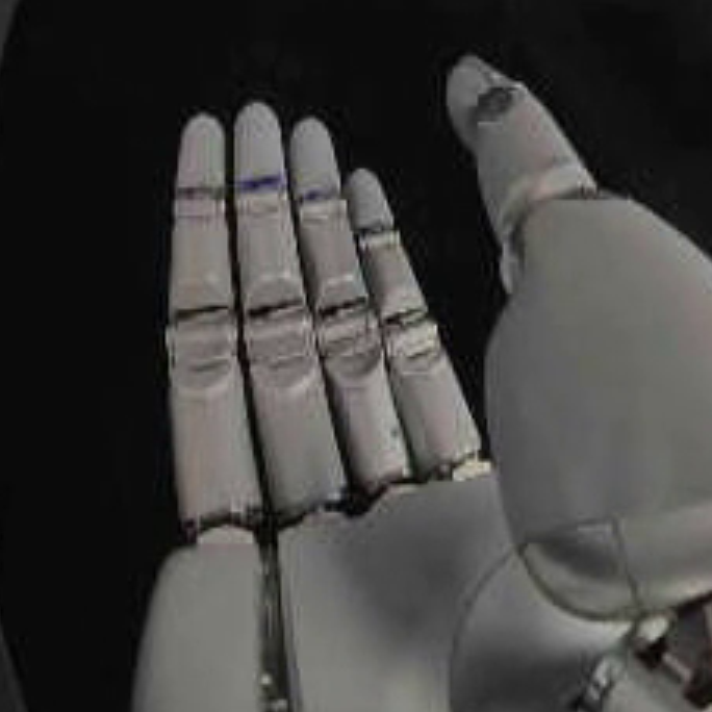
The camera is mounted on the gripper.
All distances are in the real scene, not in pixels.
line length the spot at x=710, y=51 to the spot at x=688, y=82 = 0.081m
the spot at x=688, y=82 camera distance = 0.432m
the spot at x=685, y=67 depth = 0.429m
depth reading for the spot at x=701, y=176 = 0.449m
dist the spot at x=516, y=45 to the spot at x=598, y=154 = 0.164m
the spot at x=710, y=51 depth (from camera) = 0.419m
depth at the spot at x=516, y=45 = 0.451m
